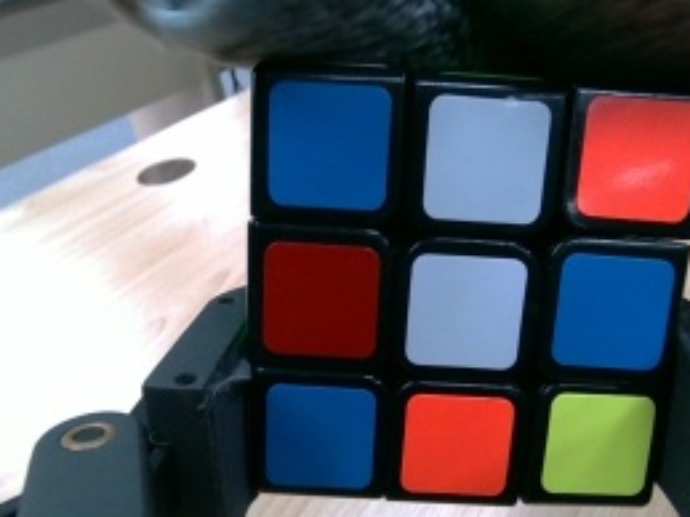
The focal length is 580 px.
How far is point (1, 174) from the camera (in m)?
1.42
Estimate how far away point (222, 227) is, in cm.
39.0
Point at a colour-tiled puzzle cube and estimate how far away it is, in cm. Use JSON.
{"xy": [475, 201], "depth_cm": 7.8}
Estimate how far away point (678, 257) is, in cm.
7.9
